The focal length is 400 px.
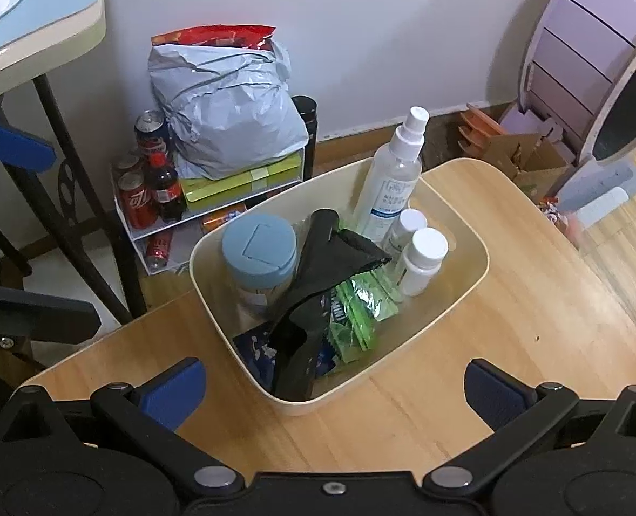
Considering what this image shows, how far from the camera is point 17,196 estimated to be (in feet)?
2.299

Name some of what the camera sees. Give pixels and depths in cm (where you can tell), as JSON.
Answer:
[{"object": "blue-lidded jar", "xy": [259, 253], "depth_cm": 25.8}, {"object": "clear spray bottle", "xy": [393, 183]}, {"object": "cream container", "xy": [452, 274], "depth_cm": 33.0}, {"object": "wooden table", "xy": [539, 366], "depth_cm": 31.5}, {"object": "black pouch", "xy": [318, 296], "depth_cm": 25.0}]

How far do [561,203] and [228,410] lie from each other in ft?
4.010

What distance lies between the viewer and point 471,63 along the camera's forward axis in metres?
1.038

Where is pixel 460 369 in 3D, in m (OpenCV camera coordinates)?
(0.118, 0.093, 0.312)

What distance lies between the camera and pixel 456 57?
993 millimetres

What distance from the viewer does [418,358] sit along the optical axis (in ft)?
1.034

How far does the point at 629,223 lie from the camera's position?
114.6 centimetres

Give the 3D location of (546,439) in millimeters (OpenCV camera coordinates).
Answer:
(47, 38, 68)

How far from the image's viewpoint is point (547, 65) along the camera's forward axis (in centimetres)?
86.3

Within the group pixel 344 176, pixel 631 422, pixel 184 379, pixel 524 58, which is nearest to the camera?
pixel 631 422

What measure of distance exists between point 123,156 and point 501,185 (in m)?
0.716

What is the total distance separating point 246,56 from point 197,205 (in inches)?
12.59

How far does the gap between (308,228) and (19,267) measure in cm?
76.4

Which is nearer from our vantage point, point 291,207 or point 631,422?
point 631,422

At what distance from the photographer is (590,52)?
71.2 centimetres

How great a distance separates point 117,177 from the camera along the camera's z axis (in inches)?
29.20

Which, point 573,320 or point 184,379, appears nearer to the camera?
point 184,379
